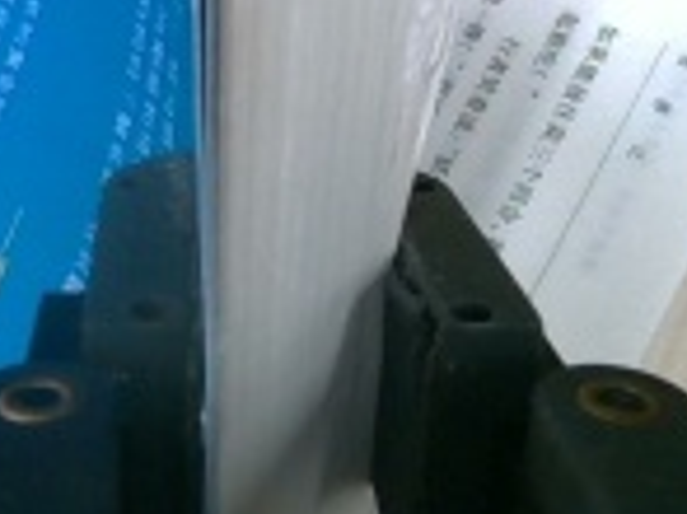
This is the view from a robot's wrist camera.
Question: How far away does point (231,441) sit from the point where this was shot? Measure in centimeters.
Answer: 8.3 cm

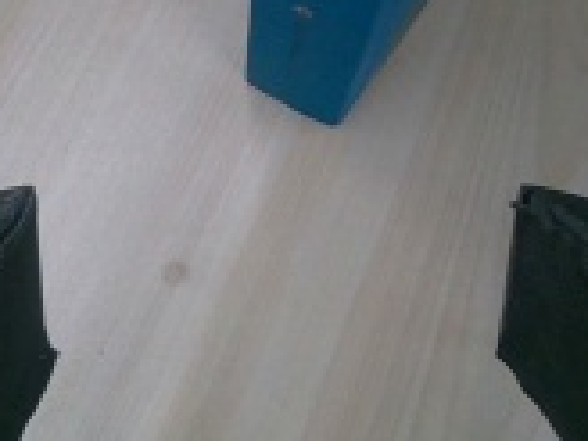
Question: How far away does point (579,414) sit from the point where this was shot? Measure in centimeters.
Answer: 9.4 cm

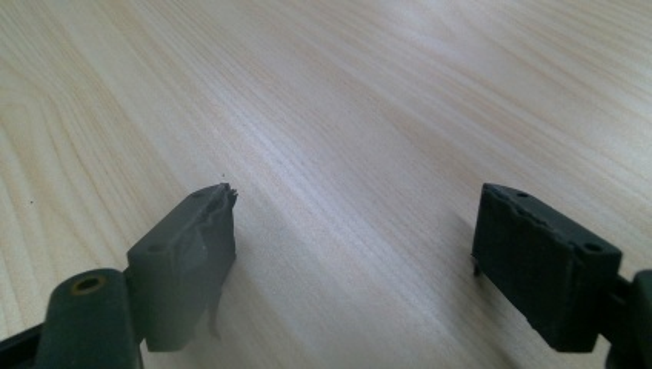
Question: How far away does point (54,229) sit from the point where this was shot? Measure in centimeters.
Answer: 10.9 cm

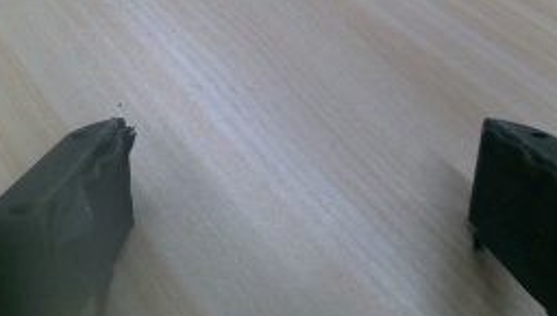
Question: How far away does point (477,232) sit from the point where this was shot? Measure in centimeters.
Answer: 10.4 cm

